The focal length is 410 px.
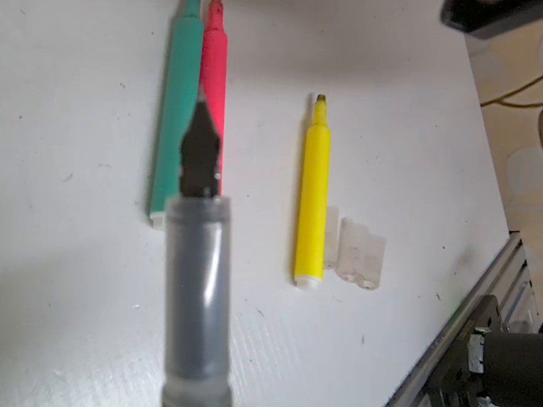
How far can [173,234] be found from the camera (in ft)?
0.195

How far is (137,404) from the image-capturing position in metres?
0.151

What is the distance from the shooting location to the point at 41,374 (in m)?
0.125

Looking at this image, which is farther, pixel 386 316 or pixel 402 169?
pixel 402 169

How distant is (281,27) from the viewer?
0.273m

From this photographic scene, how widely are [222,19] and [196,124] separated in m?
0.170

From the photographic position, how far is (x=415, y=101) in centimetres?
43.5

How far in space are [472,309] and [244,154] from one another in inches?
13.72

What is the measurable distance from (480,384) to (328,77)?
0.287 meters

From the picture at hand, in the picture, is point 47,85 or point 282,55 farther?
point 282,55

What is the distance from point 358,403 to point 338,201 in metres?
0.124

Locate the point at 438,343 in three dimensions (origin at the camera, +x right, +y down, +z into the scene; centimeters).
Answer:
(14.0, 11.5, 38.7)

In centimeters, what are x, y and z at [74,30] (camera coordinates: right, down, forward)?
(-8.0, -6.6, 15.5)

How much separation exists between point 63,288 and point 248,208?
0.356 ft

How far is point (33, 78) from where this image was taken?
0.454 feet

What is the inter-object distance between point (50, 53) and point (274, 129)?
13.5cm

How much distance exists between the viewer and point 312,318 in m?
0.251

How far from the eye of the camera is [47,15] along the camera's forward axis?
14.7 centimetres

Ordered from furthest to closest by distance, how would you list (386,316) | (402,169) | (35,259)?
(402,169) > (386,316) > (35,259)

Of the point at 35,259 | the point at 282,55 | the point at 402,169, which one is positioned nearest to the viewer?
the point at 35,259

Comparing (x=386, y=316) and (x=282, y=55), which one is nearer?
(x=282, y=55)

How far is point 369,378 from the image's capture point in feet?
0.956

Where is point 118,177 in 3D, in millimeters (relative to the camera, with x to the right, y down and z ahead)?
(-64, -10, 160)
